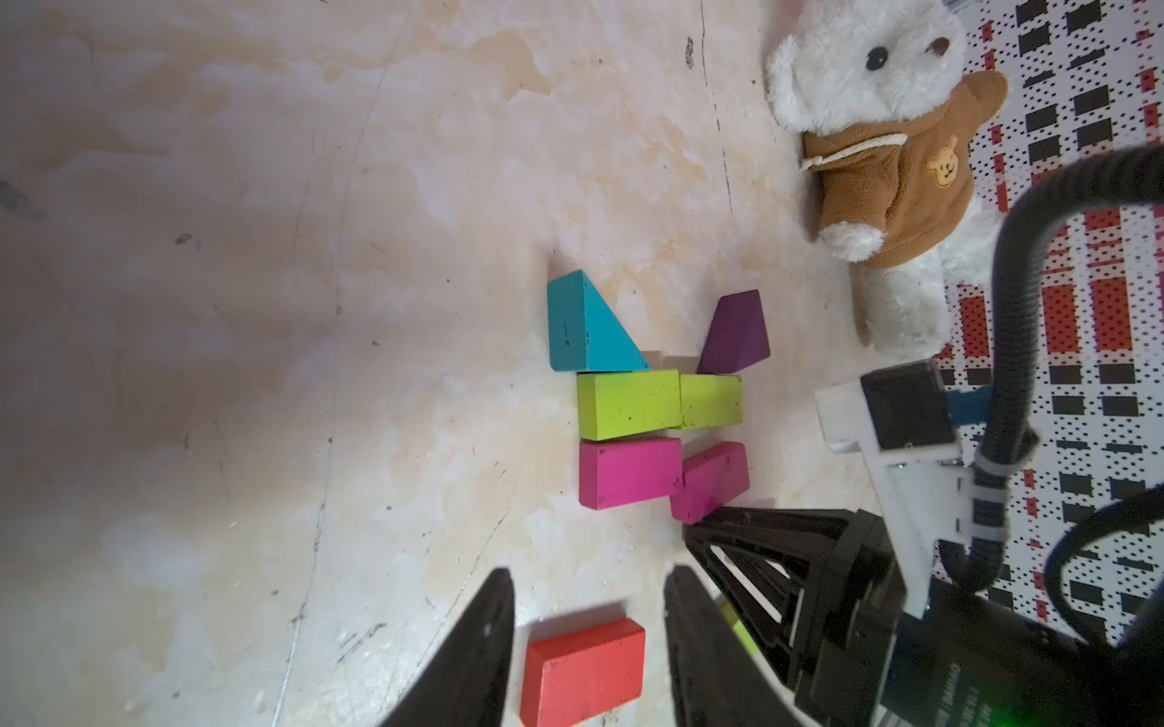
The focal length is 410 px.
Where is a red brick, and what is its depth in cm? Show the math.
Position in the image: (583, 670)
Edges: (523, 692), (644, 659)
Size in pixels = sqrt((644 - 523)^2 + (692 - 659)^2) = 125 px
True size: about 6.1 cm
Depth = focal length * true size / size in pixels = 410 * 6.1 / 125 = 20.0 cm
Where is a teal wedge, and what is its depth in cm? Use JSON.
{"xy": [583, 328], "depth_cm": 17.5}
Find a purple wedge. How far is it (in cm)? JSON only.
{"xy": [738, 334], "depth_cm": 25.2}
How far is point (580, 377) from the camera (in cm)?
20.2
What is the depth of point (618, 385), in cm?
20.1
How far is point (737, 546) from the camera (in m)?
0.215
